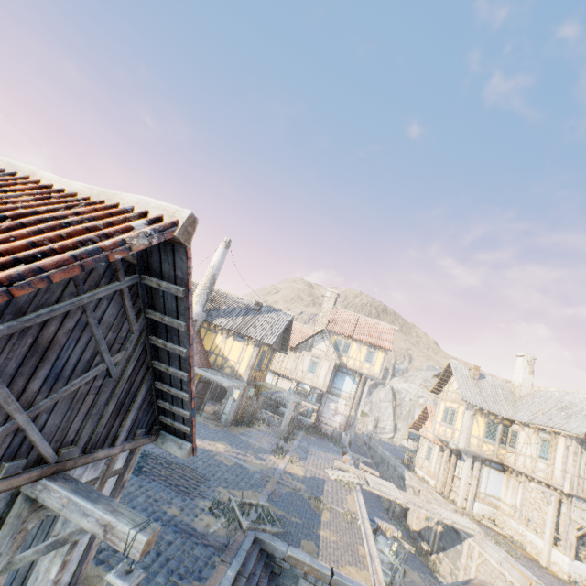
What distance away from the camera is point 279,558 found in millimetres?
8648

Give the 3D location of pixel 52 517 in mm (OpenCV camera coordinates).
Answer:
(-4050, 3788, 4938)

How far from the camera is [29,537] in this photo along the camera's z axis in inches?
193

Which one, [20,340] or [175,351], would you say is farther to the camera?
[175,351]

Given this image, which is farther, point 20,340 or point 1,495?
point 1,495

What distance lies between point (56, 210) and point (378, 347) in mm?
29607

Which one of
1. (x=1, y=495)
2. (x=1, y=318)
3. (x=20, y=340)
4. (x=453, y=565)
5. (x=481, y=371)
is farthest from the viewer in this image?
(x=481, y=371)

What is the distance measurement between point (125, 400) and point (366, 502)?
27.8 meters

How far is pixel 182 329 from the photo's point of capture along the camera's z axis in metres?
3.71

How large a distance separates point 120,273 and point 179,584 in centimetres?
700

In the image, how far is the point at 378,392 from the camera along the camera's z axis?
63781 millimetres

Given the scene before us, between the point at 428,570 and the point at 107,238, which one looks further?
the point at 428,570

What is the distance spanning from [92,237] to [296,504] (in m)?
13.2

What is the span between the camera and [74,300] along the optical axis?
110 inches

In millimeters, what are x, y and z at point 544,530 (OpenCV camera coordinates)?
(14315, 13533, 16688)

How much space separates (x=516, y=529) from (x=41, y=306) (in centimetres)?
2652

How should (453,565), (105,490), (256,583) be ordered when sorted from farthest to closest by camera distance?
(453,565) > (256,583) > (105,490)

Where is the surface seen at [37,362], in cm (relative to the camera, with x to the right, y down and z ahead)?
(-234, 63, 269)

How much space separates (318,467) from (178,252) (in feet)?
60.7

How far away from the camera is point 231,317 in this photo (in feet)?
71.5

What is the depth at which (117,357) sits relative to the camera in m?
3.60

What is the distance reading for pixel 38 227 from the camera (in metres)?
2.33

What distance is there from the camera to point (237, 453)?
15.0m
